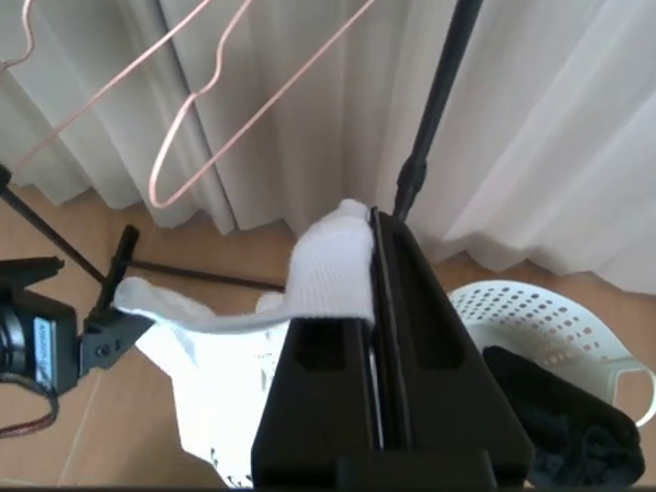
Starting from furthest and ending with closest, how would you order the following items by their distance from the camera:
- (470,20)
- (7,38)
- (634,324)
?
(634,324) > (7,38) > (470,20)

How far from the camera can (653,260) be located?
46.88 inches

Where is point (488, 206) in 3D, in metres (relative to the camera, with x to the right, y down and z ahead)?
(0.387, -0.094, 1.099)

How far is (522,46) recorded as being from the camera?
0.674m

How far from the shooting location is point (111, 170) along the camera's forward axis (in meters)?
1.230

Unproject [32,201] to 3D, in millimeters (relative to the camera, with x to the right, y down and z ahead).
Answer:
(-953, -145, 1464)

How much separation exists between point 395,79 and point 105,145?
76.0 cm

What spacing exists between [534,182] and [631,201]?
20.8cm

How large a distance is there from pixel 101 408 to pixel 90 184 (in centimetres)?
67.4

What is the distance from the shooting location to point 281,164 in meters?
1.071

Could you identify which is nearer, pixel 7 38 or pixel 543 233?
pixel 7 38

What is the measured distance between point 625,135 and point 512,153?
0.186 metres

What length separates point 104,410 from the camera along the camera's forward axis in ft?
3.973

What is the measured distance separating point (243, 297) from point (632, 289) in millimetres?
1177

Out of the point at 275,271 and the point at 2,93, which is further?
the point at 275,271

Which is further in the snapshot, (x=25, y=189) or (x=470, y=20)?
(x=25, y=189)

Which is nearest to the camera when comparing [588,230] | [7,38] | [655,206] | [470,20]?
[470,20]

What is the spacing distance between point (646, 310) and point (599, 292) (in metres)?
0.149

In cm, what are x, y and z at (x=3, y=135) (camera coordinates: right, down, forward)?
(-83.1, -28.4, 115.9)

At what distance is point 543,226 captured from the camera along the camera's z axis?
1.095 m

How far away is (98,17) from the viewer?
771 millimetres

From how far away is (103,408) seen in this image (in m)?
1.213

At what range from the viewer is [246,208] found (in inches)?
49.56
